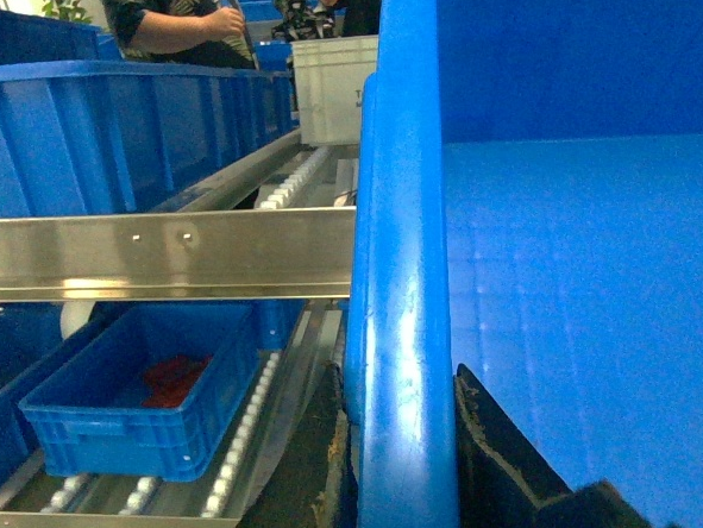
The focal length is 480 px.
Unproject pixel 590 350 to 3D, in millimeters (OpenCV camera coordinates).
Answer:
(115, 42, 229)

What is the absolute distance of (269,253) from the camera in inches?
19.28

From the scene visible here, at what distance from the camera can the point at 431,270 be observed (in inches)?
3.57

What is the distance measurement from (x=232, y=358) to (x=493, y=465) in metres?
1.141

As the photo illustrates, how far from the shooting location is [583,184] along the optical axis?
0.274 metres

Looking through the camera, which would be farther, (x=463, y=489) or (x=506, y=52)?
(x=506, y=52)

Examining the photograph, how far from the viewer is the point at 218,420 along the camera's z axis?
1.032 m

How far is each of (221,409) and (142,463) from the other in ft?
0.670

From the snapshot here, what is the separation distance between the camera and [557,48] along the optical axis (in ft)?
0.812

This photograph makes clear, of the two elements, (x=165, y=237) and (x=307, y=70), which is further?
(x=307, y=70)

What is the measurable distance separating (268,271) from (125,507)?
26.03 inches

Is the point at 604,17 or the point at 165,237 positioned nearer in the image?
the point at 604,17

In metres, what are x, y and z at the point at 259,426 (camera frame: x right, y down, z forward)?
(-0.212, 0.377, 1.107)

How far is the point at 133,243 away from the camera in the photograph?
1.591ft

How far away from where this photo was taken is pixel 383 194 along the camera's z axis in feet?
0.326

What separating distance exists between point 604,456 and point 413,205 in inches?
6.75

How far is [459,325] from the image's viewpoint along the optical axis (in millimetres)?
237

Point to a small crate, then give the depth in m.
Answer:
[145,395], 1.194 m
